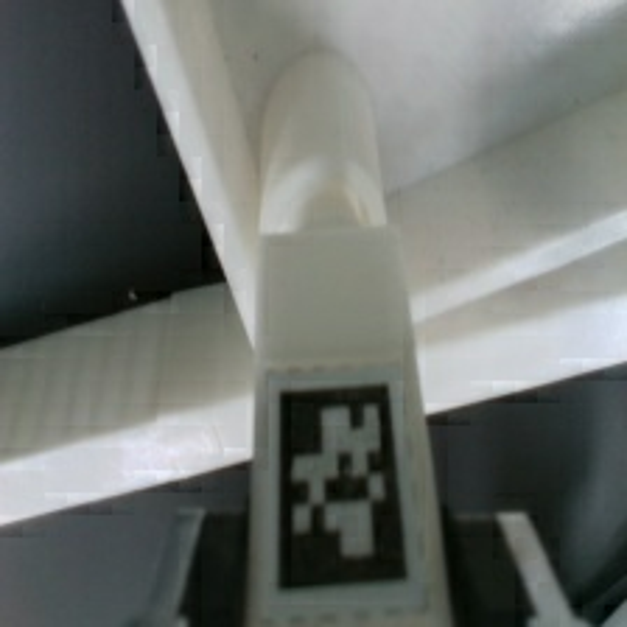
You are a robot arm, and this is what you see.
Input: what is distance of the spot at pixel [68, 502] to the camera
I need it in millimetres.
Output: 155 mm
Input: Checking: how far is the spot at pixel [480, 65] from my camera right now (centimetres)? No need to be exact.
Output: 13 cm
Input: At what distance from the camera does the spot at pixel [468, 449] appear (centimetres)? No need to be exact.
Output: 22 cm
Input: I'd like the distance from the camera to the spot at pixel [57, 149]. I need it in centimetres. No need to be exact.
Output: 13 cm
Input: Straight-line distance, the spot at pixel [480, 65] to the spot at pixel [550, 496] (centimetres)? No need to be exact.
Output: 17 cm
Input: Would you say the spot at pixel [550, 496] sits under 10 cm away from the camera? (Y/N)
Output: N
